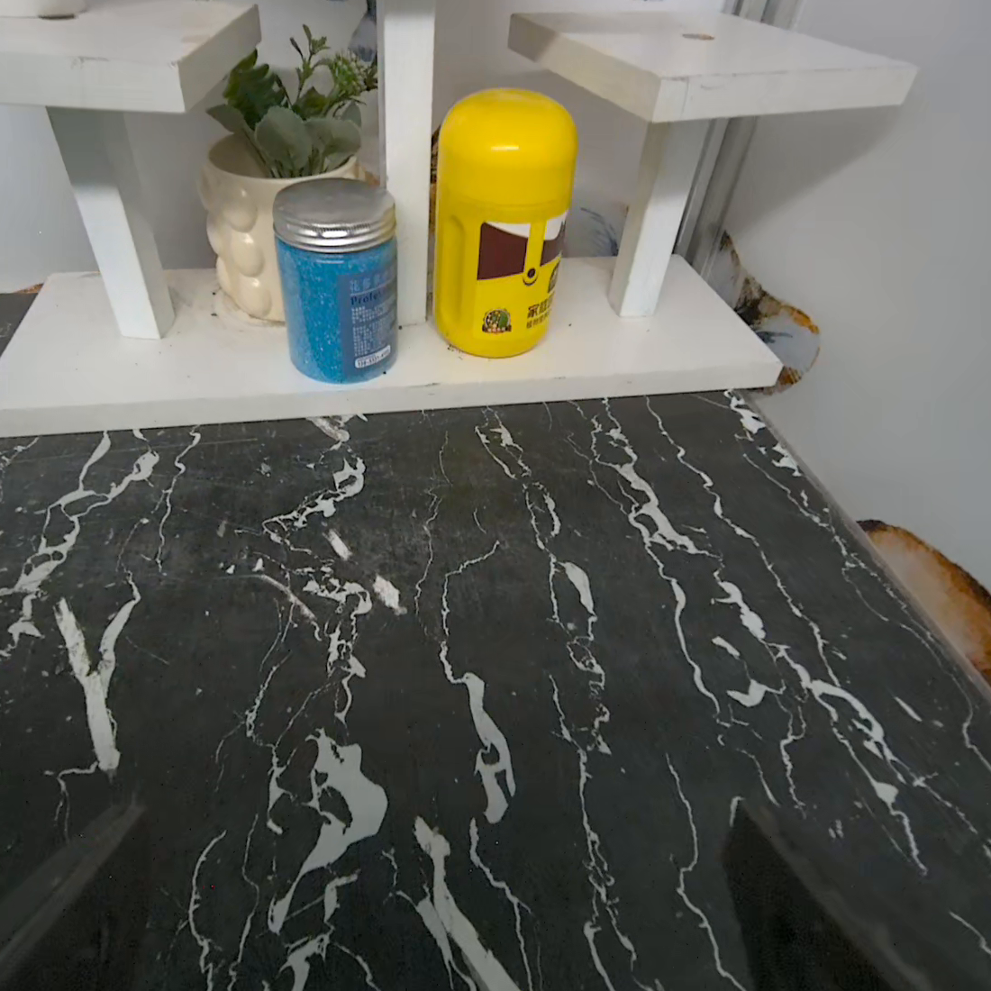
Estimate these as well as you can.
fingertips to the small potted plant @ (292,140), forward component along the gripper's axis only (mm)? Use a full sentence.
The remaining forward travel before the fingers are even with the small potted plant @ (292,140) is 310 millimetres.
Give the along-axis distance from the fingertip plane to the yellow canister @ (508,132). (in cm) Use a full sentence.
Along the gripper's pointing direction, the yellow canister @ (508,132) lies ahead of the fingertips by 27.3 centimetres.
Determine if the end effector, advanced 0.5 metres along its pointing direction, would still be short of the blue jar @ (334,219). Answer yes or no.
No.
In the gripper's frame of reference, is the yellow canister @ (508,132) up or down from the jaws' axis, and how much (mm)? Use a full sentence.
The up/down offset of the yellow canister @ (508,132) from the tool axis, in the gripper's own frame, is 100 millimetres up.
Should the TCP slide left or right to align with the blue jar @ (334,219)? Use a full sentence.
Measured against the claw, the blue jar @ (334,219) lies left.
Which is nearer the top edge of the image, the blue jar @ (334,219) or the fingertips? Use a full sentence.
The blue jar @ (334,219) is nearer the top of the image than the fingertips.
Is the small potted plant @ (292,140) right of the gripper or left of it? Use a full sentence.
Horizontally, the small potted plant @ (292,140) is offset from the gripper to the left.
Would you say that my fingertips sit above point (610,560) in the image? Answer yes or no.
No.
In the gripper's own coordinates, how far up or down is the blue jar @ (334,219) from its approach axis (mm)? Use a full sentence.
The gripper's vertical error to the blue jar @ (334,219), expressed in its own frame, is 65 millimetres up.
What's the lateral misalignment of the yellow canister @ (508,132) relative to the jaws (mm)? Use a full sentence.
The horizontal offset in the image from the tool tip to the yellow canister @ (508,132) is 29 millimetres to the right.
